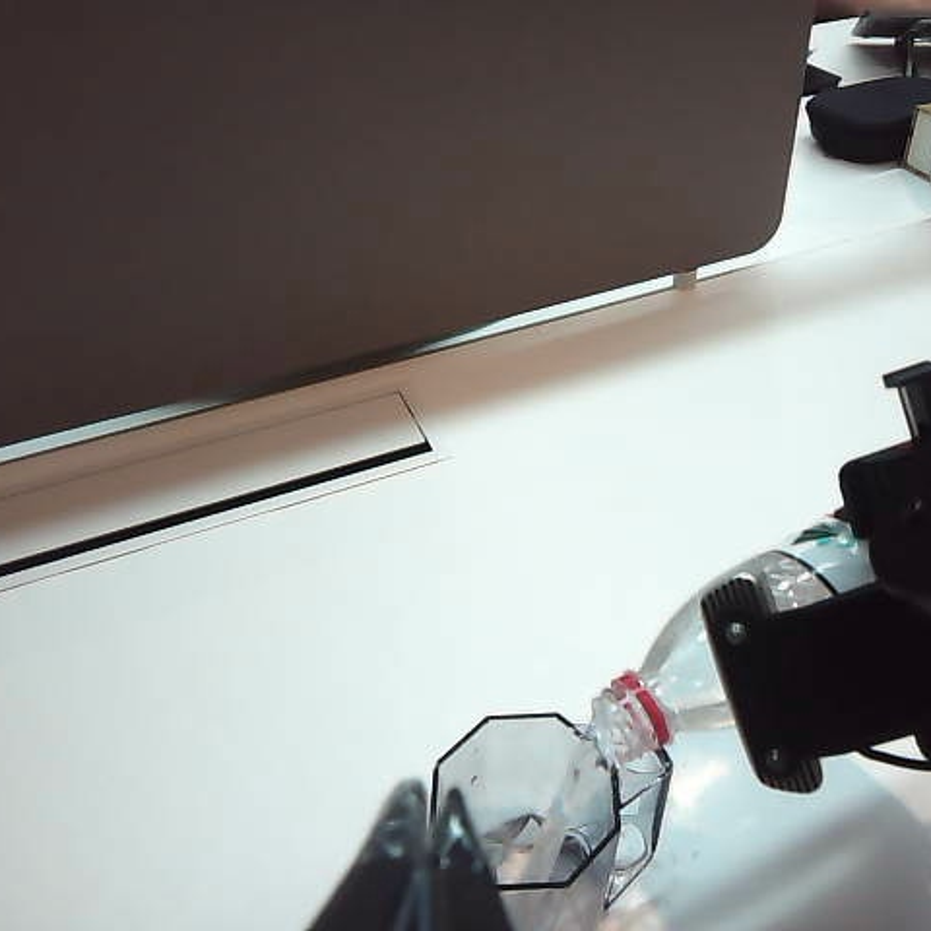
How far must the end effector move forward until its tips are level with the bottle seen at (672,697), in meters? 0.200 meters
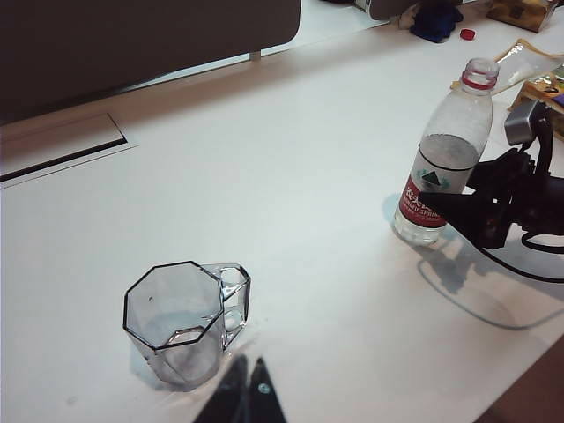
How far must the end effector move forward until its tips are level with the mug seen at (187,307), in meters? 0.234 meters
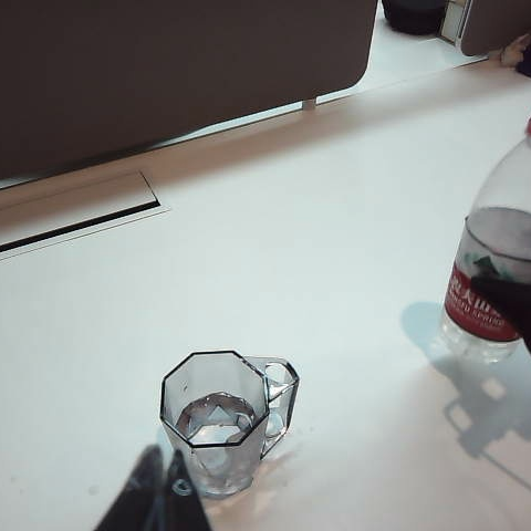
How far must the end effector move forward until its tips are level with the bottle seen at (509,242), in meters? 0.267 meters
